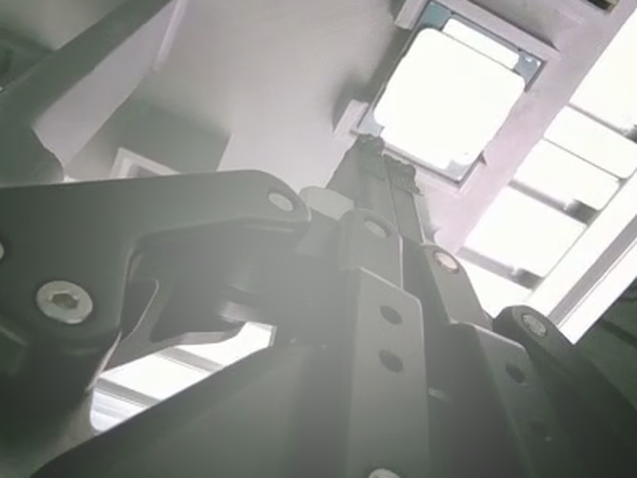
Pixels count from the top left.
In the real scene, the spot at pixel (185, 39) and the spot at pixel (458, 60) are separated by 9.8 cm, point to point.
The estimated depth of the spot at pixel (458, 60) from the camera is 21.6 cm.
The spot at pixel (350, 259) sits 10.6 cm from the camera.
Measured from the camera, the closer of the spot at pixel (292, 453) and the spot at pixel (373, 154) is the spot at pixel (292, 453).
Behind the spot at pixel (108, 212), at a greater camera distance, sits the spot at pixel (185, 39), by 14.1 cm.
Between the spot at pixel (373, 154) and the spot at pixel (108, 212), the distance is 9.0 cm.
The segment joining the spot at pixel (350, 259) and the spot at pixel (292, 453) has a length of 4.1 cm.
